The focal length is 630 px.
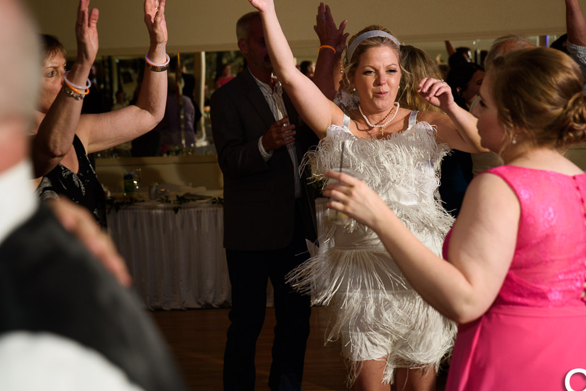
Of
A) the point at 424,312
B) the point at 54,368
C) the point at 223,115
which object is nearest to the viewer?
the point at 54,368

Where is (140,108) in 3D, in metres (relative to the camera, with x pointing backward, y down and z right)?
(-2.30, -0.32, -0.56)

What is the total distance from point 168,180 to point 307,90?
16.3ft

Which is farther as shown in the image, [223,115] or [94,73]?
[94,73]

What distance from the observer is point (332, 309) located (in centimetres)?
240

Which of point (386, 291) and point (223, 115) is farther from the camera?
point (223, 115)

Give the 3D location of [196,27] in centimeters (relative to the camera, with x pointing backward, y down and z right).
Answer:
(-682, -182, -105)

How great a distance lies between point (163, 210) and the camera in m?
5.20

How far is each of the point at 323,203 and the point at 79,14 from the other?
335 centimetres

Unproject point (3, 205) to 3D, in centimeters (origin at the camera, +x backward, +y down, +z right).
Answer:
(-47, 1, -22)

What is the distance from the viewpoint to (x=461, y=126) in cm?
227

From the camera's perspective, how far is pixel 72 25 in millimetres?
6781

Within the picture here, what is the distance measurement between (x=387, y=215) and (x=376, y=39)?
1232 millimetres

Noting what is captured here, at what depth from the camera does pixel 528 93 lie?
4.85 ft

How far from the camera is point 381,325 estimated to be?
2243mm

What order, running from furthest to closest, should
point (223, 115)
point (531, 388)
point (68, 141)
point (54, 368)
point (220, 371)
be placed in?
point (220, 371)
point (223, 115)
point (68, 141)
point (531, 388)
point (54, 368)

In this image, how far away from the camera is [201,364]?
3.98 meters

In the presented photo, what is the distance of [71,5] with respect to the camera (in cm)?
678

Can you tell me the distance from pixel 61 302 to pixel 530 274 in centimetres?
122

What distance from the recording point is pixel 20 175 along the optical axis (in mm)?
493

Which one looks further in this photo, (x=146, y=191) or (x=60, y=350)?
(x=146, y=191)

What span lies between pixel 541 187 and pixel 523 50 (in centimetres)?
35

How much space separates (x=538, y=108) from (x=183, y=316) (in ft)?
13.3
